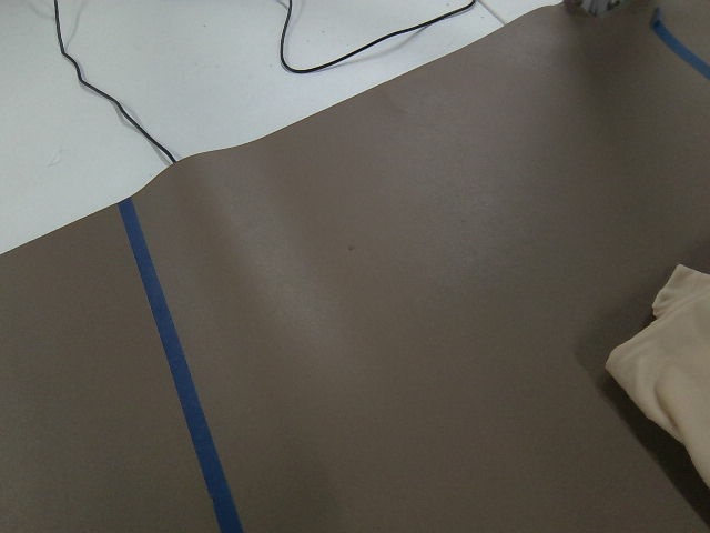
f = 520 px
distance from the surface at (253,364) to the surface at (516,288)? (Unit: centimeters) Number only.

15.5

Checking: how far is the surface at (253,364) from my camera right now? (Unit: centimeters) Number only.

29.0

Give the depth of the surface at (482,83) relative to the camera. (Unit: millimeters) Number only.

373

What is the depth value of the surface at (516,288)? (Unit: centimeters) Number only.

29.4

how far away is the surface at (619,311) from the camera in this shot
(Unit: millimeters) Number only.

281

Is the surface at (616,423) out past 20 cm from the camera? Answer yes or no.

Yes.

